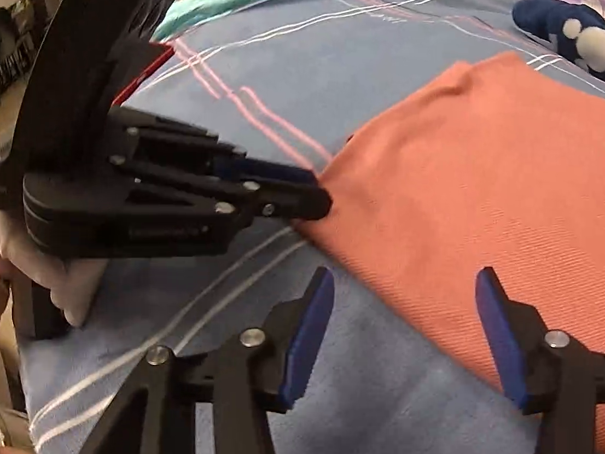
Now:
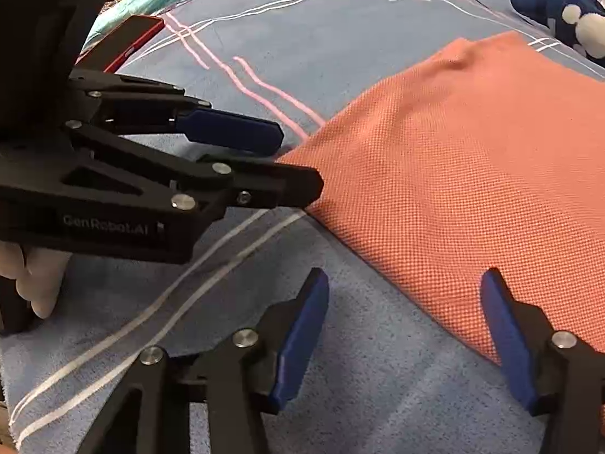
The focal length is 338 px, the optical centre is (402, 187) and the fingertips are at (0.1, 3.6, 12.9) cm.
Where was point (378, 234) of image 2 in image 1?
[377, 259]
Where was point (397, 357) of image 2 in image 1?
[392, 371]
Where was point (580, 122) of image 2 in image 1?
[577, 141]
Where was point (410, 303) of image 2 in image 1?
[405, 323]
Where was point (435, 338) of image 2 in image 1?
[428, 355]
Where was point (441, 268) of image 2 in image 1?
[435, 290]
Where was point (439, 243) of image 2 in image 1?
[434, 266]
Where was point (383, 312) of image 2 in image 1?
[380, 329]
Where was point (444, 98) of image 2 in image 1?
[442, 124]
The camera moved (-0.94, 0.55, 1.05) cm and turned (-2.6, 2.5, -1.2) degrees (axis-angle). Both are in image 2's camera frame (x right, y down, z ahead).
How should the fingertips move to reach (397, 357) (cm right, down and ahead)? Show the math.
Same point in image 1: (392, 371)
Lens distortion: too large to triangulate
Depth by eye ≈ 11.9 cm
Right of the camera ≈ -0.2 cm
Down from the camera ≈ 6.6 cm
Offset = (right, down, depth) − fingertips = (-0.2, 6.6, 11.9) − (0.1, 3.6, 12.9) = (-0.3, 3.0, -1.0) cm
Would the fingertips close on that exact spot? no
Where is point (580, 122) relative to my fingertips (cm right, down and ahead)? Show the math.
Same point in image 1: (577, 141)
Lens distortion: too large to triangulate
Depth by eye ≈ 22.6 cm
Right of the camera ≈ 13.4 cm
Down from the camera ≈ -4.9 cm
Offset = (right, down, depth) − fingertips = (13.4, -4.9, 22.6) − (0.1, 3.6, 12.9) = (13.3, -8.5, 9.7) cm
Would the fingertips close on that exact spot? no
